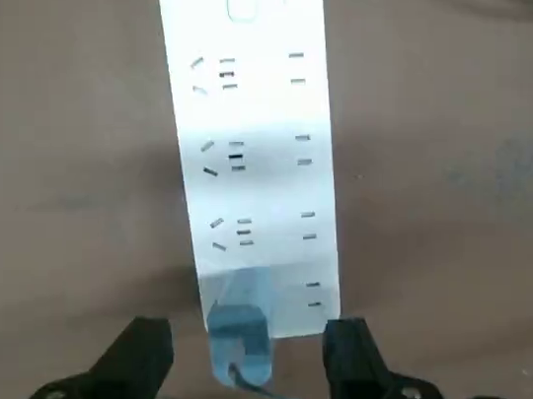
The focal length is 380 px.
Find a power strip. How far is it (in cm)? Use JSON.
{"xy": [244, 28], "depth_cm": 19.0}
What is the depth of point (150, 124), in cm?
21.4
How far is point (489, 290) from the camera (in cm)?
25.5
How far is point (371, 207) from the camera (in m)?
0.23
